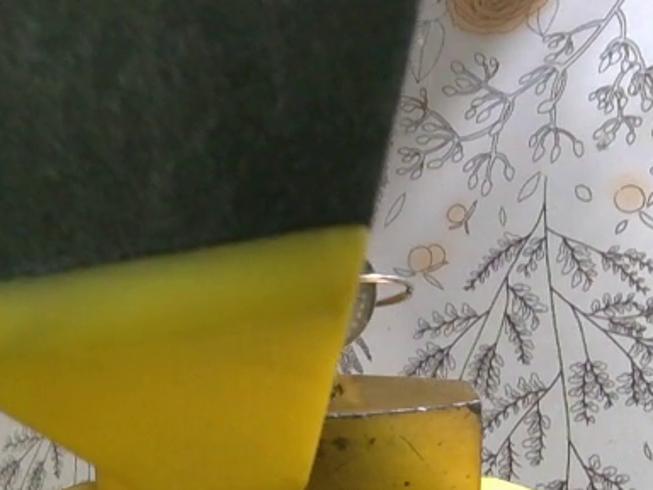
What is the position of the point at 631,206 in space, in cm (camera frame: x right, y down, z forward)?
(9.6, -1.2, 21.5)

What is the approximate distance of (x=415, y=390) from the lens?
8.4 cm

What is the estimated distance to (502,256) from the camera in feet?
0.745

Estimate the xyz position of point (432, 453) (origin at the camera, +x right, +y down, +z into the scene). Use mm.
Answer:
(12, 24, 74)

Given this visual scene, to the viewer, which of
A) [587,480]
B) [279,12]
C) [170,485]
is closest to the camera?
[279,12]

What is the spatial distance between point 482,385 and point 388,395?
0.474ft

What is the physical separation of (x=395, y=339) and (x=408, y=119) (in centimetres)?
8.4

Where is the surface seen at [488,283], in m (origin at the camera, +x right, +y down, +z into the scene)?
(0.054, 0.013, 0.226)

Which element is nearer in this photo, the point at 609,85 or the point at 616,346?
the point at 616,346

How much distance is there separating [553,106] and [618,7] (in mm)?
40

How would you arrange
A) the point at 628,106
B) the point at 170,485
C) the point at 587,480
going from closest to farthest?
1. the point at 170,485
2. the point at 587,480
3. the point at 628,106

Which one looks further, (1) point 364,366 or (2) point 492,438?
(1) point 364,366

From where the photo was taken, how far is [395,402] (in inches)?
3.07

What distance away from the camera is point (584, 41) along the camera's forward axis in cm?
23.7

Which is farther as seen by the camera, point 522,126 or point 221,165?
point 522,126

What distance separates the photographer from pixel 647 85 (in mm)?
224

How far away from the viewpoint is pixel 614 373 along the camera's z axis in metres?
0.203

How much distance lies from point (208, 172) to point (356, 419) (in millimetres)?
41

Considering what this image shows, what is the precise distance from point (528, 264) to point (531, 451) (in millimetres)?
60

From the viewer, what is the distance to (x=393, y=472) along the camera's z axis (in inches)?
2.88

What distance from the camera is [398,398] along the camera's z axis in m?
0.080

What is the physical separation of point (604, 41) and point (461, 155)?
2.36 inches

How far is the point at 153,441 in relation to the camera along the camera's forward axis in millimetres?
55
